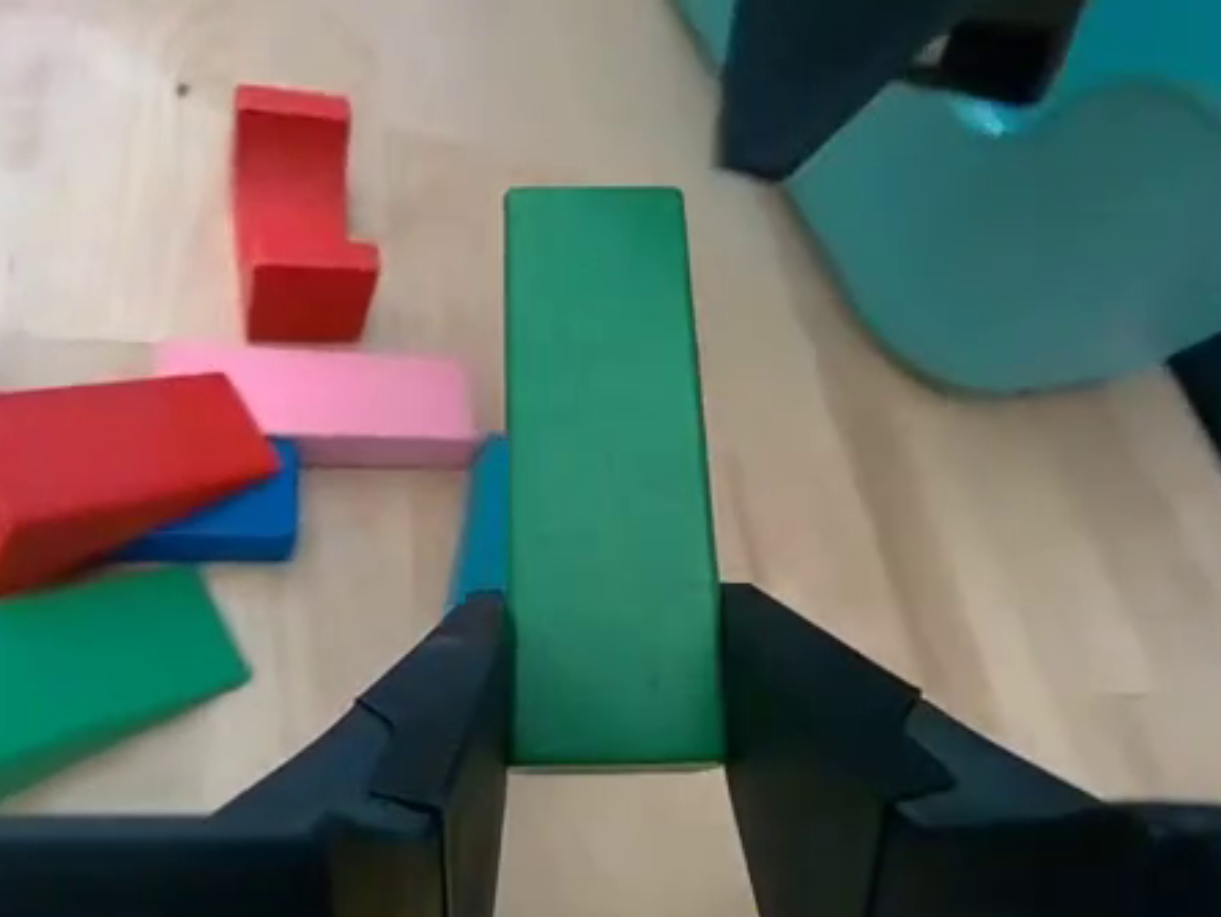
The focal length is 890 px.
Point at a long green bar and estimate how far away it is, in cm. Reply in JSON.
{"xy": [609, 472], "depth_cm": 10.5}
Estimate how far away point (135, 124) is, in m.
0.247
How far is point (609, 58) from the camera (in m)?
0.341
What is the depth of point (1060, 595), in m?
0.284
